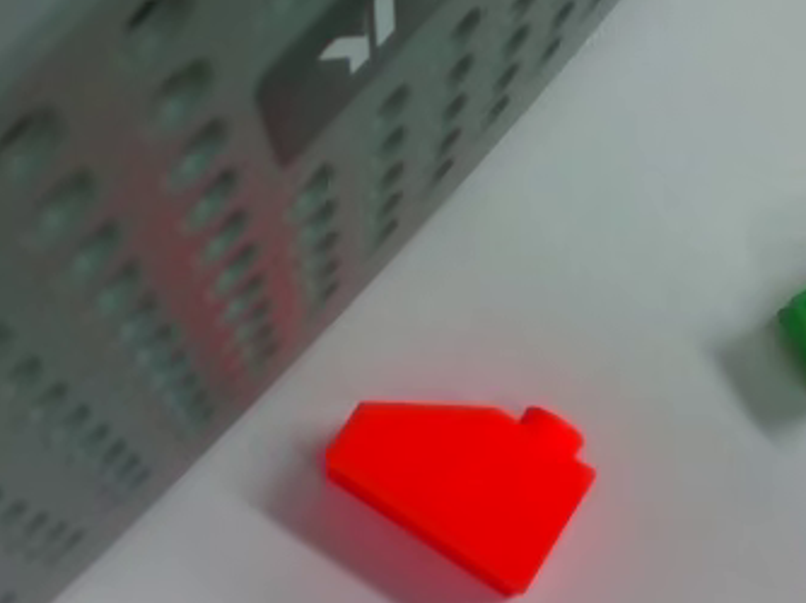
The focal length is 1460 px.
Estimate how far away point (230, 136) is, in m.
0.107
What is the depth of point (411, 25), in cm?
12.3
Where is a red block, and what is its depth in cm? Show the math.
Location: (483, 483)
Edges: (376, 403), (563, 527)
Size in pixels = sqrt((563 - 376)^2 + (527 - 403)^2) = 224 px
True size ≈ 2.9 cm
Distance = focal length * true size / size in pixels = 1460 * 2.9 / 224 = 18.9 cm
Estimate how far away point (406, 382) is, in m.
0.212
